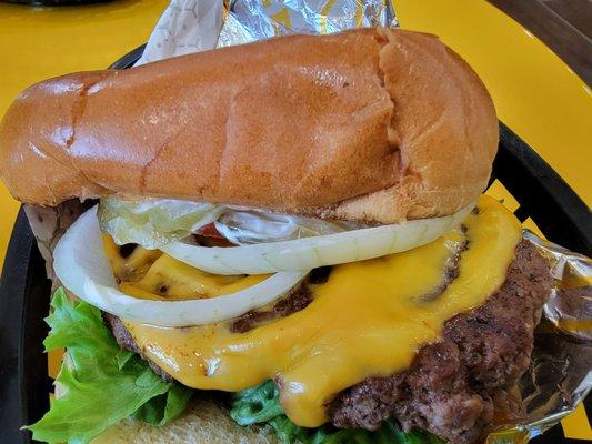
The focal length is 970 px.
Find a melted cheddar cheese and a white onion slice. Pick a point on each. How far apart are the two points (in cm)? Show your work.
Melted cheddar cheese: pixel (344, 320), depth: about 22.1 cm
White onion slice: pixel (315, 248), depth: about 22.5 cm
Offset across the image: about 1.8 cm
Depth offset = 22.5 - 22.1 = 0.4 cm
Distance = sqrt(offset across the image^2 + depth offset^2) = sqrt(1.8^2 + 0.4^2) = 1.8 cm
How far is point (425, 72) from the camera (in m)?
0.21
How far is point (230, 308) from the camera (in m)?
0.23
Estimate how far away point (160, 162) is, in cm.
22.0
